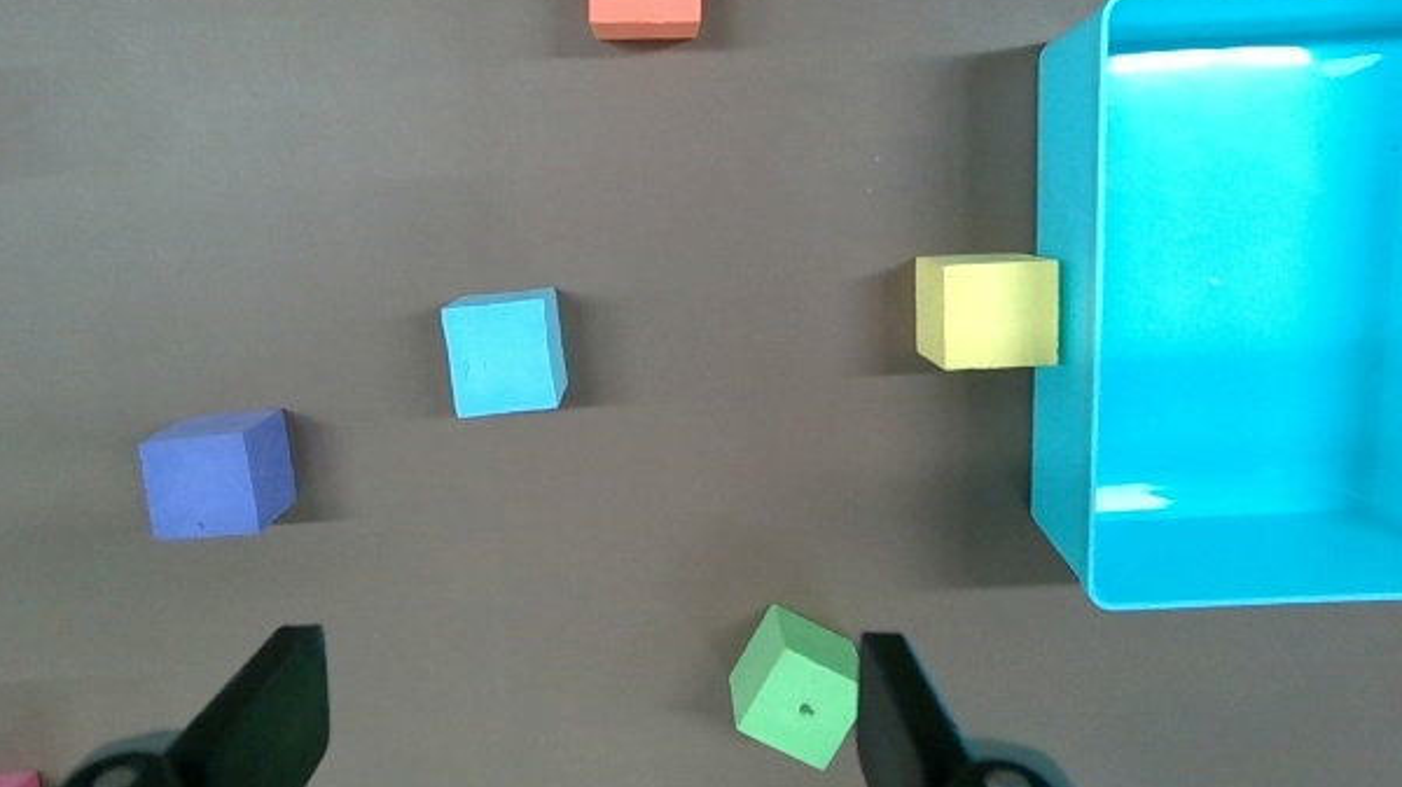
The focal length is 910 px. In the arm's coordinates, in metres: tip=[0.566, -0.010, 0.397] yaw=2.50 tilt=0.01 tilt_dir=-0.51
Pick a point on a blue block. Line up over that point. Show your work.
Blue block: at (220, 482)
Where the gripper would land: (645, 344)
Error right in the picture ≈ -0.243 m
Error up in the picture ≈ -0.068 m
Picture right, in the arm's axes = (cos(yaw), sin(yaw)) = (cos(2.50), sin(2.50)) = (-0.801, 0.598)
Picture up, in the arm's axes = (-sin(yaw), cos(yaw)) = (-0.598, -0.801)
Move = error right * picture right + error up * picture up = -0.243 * (-0.801, 0.598) + (-0.068) * (-0.598, -0.801) = (0.235, -0.091) m
New position = tip + move = (0.566, -0.010) + (0.235, -0.091) = (0.801, -0.101) m
Distance to move = sqrt(0.235^2 + (-0.091)^2) = 0.252 m
Lined up before the move (within 0.02 m)? 0.252 >= 0.02, so no
